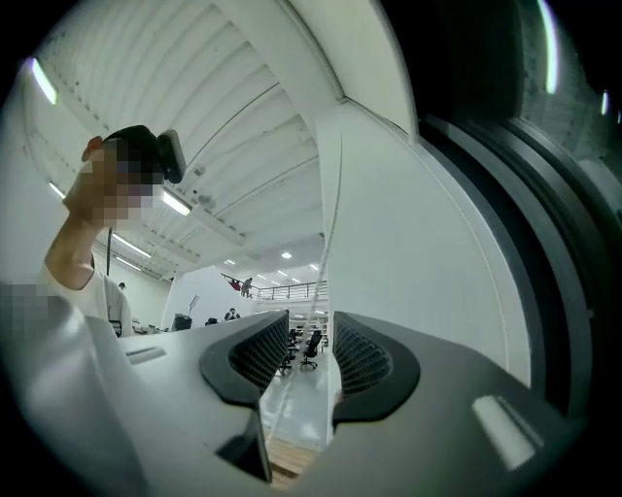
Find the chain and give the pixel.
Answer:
(326, 253)

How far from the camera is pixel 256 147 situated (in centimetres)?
117.2

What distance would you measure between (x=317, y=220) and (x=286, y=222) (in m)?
0.487

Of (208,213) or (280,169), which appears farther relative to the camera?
(208,213)

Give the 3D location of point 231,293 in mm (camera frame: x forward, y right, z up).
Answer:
(4754, -2792, -1824)

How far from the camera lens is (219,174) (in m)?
1.384

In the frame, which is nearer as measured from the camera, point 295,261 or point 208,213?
point 208,213

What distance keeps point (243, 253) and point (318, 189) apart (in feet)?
5.549

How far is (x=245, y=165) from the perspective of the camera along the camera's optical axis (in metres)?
1.331

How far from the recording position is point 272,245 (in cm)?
210.7

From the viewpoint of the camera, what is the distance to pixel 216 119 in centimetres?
89.1

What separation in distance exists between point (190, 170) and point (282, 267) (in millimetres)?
3870

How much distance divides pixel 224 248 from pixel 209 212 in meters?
0.893

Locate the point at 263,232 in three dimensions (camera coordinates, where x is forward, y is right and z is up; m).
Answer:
(2.217, -0.709, 0.165)

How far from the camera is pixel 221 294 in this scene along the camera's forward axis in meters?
4.426

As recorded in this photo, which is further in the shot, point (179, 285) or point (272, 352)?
point (179, 285)

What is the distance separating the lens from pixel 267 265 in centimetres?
477.4

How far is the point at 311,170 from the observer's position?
141.1 centimetres
